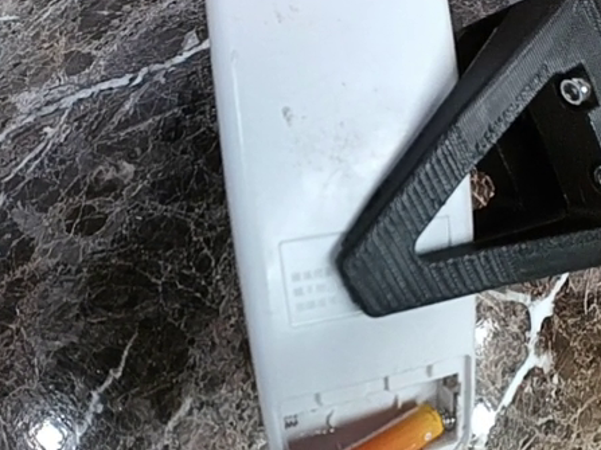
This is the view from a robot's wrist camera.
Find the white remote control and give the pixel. column 332, row 144
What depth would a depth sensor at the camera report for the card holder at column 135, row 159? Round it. I'd need a view that shows the card holder, and this one doesn't.
